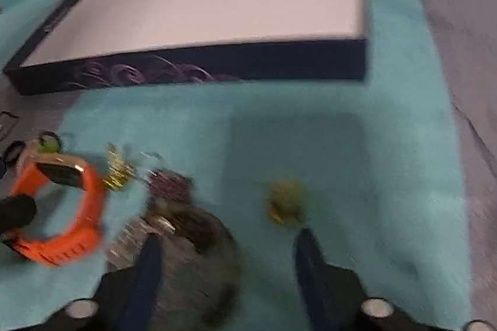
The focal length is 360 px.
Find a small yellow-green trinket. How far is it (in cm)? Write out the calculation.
Position in the image: (286, 193)
Edge pixels: (285, 179), (285, 225)
Span in pixels = 225 - 179 = 46 px
Physical span ≈ 2.1 cm
Distance = focal length · physical span / span in pixels = 360 · 2.1 / 46 = 16.4 cm
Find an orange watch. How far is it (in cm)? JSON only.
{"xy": [81, 238], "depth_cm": 16.2}
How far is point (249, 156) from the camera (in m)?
0.182
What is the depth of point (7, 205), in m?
0.156
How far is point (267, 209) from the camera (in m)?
0.160
